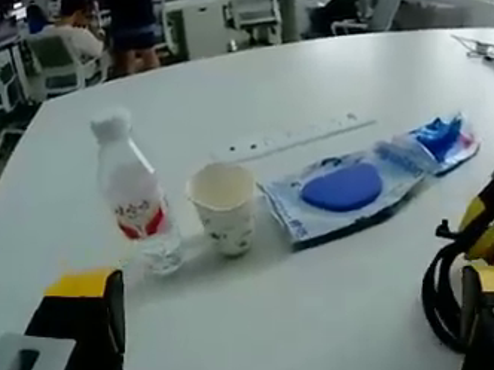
How wide is the paper cup at [219, 189] from the gripper's point of view? Roughly is fine.
5 cm.
If you measured from the camera, would the paper cup at [219, 189] or the smaller blue tissue packet at [342, 195] be closer?
The paper cup.
Camera-to-long white power strip at [249, 147] range? Roughly is fine.
50 cm.
Give me the longest visible dimension of the paper cup at [219, 189]. Roughly is fine.
9 cm.
